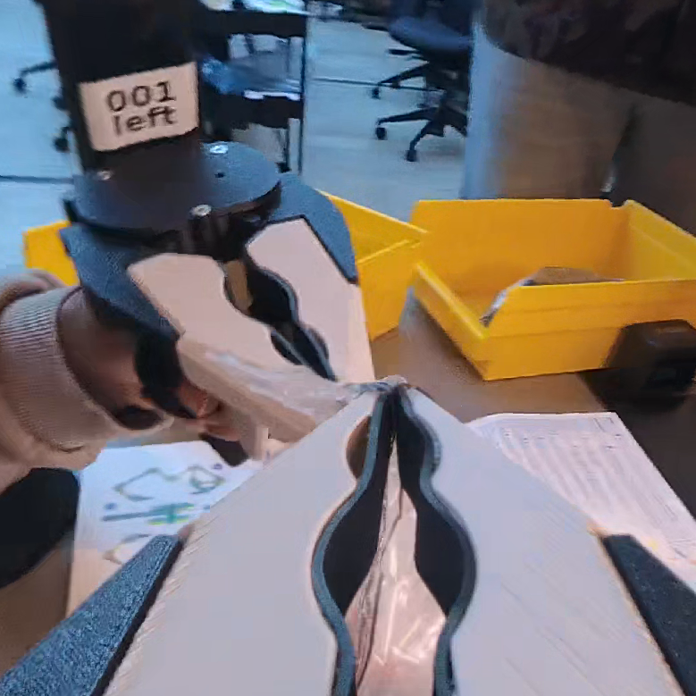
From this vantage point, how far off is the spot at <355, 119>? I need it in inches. 173.9 inches
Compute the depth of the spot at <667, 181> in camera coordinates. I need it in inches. 37.7 inches
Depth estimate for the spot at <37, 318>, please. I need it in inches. 12.9 inches
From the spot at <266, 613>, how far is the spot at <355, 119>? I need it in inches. 178.1 inches
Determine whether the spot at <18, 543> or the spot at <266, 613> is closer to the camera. the spot at <266, 613>
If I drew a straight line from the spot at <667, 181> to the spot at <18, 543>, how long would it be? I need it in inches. 34.3 inches
